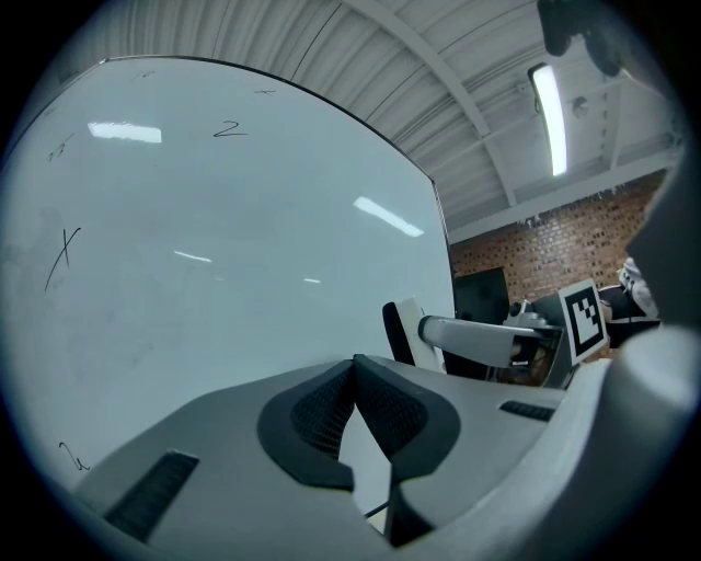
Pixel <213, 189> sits 13.9 cm from the camera.
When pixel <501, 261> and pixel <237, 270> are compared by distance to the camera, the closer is pixel <237, 270>.
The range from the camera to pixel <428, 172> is 169.6 cm.
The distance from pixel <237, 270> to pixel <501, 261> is 310.1 cm.
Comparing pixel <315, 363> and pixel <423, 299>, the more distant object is pixel <423, 299>.
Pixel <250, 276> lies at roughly 15.1 cm from the camera.
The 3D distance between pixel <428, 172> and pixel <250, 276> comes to 226.7 cm.
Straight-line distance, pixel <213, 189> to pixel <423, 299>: 37.3 cm.
